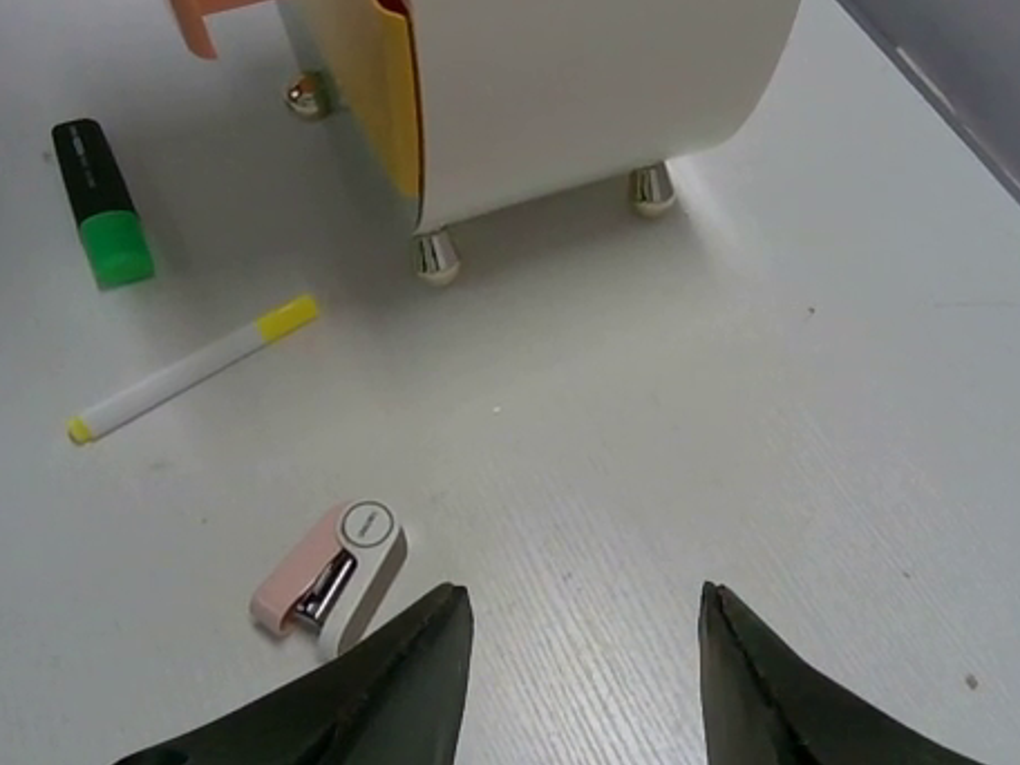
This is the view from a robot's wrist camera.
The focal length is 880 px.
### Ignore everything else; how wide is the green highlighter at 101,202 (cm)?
2.7 centimetres

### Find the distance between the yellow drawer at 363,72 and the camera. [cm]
33.3 centimetres

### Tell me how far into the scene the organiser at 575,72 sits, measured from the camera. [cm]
33.0 centimetres

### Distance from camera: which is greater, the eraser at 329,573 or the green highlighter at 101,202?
The green highlighter

